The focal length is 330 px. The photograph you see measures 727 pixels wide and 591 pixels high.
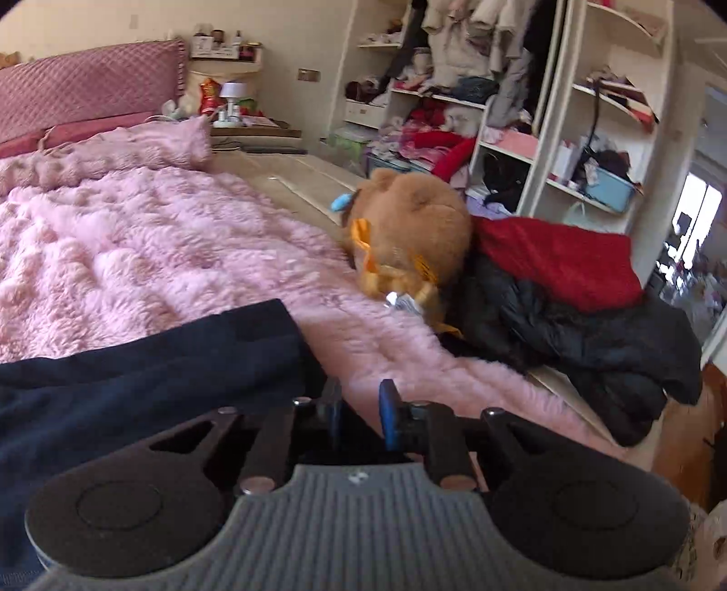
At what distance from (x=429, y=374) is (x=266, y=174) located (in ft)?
2.608

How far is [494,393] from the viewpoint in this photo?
222 mm

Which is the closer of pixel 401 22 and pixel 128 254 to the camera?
pixel 128 254

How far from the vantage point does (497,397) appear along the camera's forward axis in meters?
0.219

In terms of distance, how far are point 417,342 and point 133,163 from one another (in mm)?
691

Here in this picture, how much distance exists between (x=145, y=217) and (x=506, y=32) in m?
1.725

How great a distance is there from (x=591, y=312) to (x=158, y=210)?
54.7cm

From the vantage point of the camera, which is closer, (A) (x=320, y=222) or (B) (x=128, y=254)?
(B) (x=128, y=254)

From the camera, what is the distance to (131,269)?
0.792 ft

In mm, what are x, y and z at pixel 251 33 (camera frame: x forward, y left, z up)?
(1574, 688, 1750)

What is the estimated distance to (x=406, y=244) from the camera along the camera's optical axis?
0.345 meters

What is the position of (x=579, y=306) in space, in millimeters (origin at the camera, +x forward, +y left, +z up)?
(343, -261, 0)

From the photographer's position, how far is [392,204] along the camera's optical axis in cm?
38.2

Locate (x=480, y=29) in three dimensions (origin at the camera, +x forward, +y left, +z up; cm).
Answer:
(123.9, -62.9, 143.3)

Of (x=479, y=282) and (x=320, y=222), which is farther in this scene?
(x=320, y=222)

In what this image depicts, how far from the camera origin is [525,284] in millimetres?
355

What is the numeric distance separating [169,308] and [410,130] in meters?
2.005

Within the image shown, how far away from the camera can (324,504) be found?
0.169 feet

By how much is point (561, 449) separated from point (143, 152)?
833 mm

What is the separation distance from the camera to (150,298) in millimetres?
219

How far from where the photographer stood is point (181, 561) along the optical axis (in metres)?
0.037

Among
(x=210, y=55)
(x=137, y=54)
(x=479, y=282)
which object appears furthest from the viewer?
(x=210, y=55)

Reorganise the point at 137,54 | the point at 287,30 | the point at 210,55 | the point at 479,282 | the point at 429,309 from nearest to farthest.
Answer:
the point at 429,309, the point at 479,282, the point at 137,54, the point at 210,55, the point at 287,30
